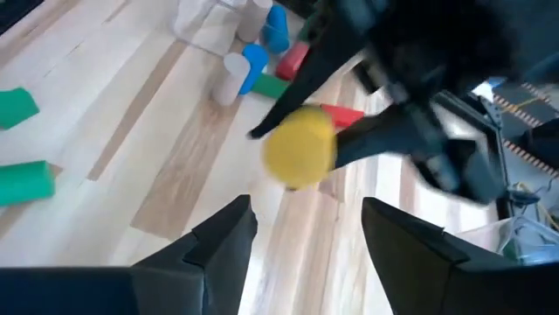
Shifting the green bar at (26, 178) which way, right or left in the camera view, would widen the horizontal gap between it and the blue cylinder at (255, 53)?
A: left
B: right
A: left
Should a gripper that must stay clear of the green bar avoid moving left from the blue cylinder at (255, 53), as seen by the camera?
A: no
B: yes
B: yes
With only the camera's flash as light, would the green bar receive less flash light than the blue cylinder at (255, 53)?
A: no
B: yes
A: no
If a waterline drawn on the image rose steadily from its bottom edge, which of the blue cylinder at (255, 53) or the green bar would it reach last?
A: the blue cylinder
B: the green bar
A: the blue cylinder
